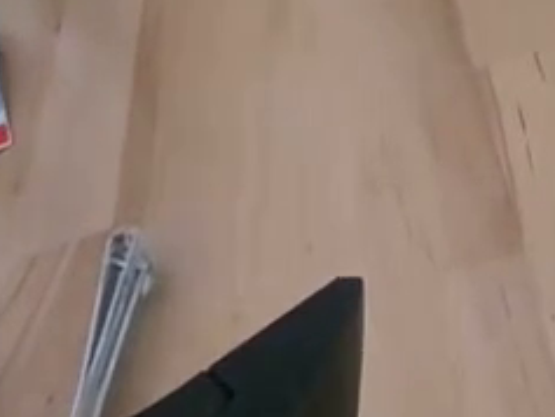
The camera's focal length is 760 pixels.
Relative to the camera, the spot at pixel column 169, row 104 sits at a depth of 31.4 cm.
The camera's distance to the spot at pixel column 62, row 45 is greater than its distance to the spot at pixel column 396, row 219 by 14.6 cm.
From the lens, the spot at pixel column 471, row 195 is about 22.2 cm away.
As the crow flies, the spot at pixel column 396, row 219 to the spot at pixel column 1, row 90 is 22.5 cm.
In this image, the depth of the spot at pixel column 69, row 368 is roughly 26.0 cm.
